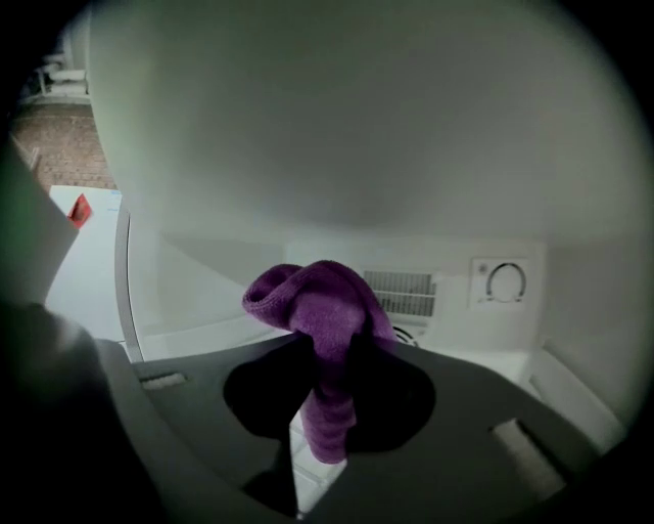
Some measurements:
Input: How far away does the purple cloth at 329,329 sit from the point where this was shot? No need to be exact. Spell it out.
Output: nine centimetres
Input: What's the z-distance of pixel 225,287 from the camera? No need to be exact. Spell it out.
Output: sixteen centimetres
Input: Depth check: which is nearer the camera, pixel 459,271 or pixel 344,251?
Output: pixel 459,271
Input: I need to know which is nearer the camera, the back wall at 440,256 or pixel 240,290.
Output: the back wall at 440,256
Input: Compare the depth of pixel 376,267 and pixel 462,264; which is closer to the camera?
Output: pixel 462,264
Input: depth of pixel 212,347
No need to be exact. Spell it out.
Output: fifteen centimetres
